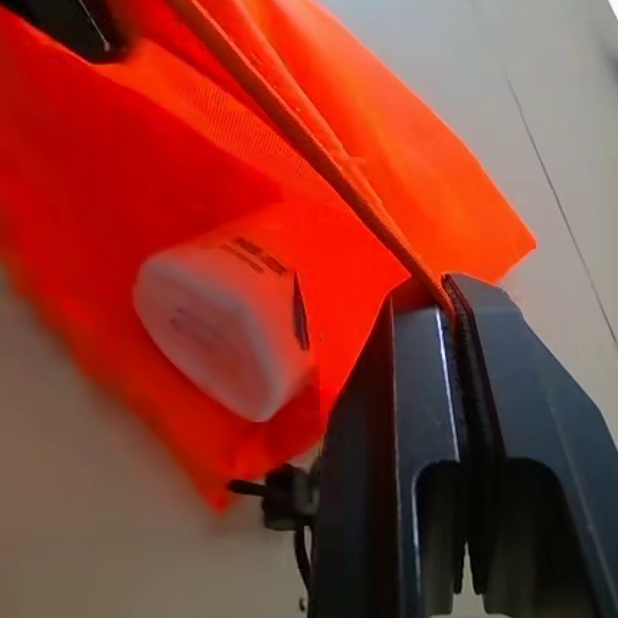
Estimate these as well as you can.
**Question:** Please check if the white tube's width goes beyond 2 centimeters.
**Answer:** yes

